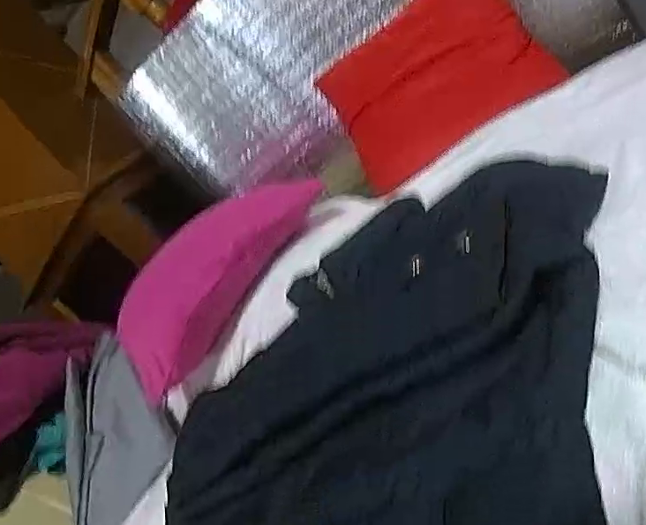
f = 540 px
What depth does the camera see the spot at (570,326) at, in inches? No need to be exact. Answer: I'd estimate 10 inches.
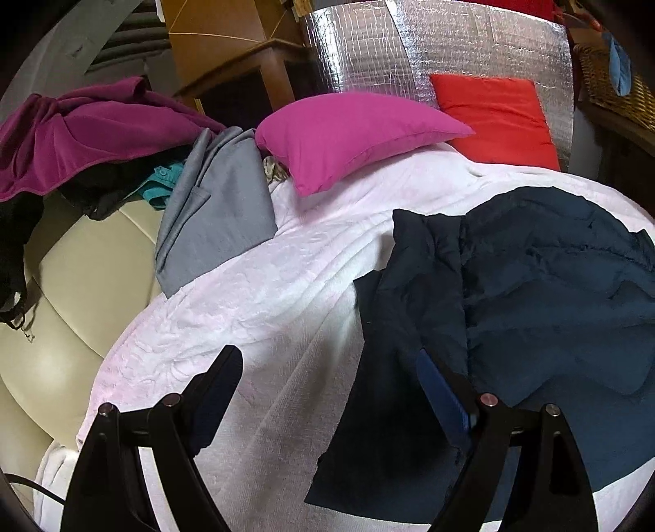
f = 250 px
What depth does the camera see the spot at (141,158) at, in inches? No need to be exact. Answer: I'd estimate 14 inches.
